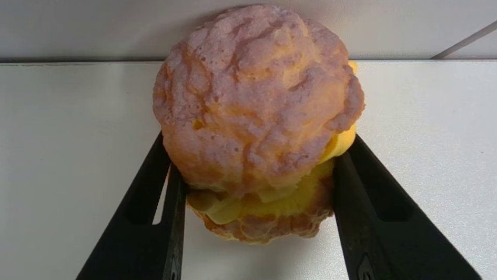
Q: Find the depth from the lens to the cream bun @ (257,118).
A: 0.094 m.
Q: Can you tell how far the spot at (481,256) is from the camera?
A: 0.153 m.
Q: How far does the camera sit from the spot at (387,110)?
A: 0.158 m.
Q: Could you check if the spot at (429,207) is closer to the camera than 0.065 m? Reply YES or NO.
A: NO.
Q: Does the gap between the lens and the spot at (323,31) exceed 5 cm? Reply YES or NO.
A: YES.
